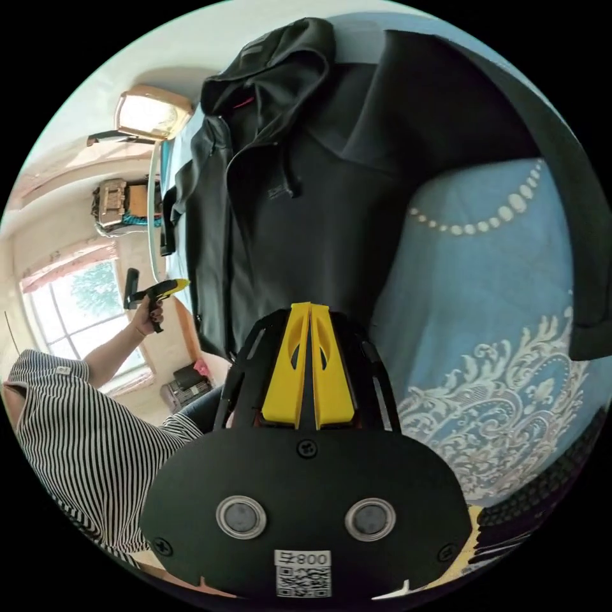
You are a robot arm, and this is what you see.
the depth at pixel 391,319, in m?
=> 0.194 m
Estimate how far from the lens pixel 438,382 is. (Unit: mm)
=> 171 mm
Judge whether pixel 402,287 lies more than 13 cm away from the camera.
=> yes
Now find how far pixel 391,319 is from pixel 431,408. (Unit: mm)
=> 136 mm
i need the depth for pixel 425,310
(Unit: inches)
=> 6.6 in
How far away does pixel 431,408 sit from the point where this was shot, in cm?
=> 18.2 cm
